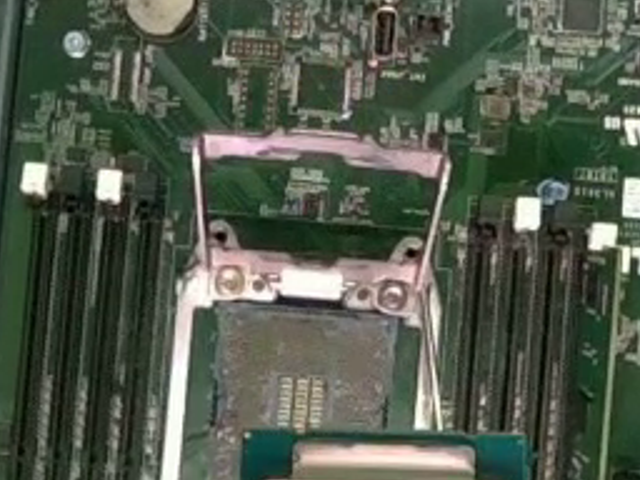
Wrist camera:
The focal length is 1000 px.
Prompt: Find the depth of the open socket @ x=303, y=386.
Response: 28.8 cm.

Prompt: Depth of the green motherboard @ x=628, y=61 from the viewer?
Response: 28.7 cm.

Prompt: What's the camera depth reading for point x=526, y=311?
Response: 28.6 cm.

Prompt: Given 10 cm, is point x=198, y=468 nearer the camera than that? Return a boolean.
Response: False

Prompt: distance from camera to point x=96, y=6?
Response: 28.6 cm.

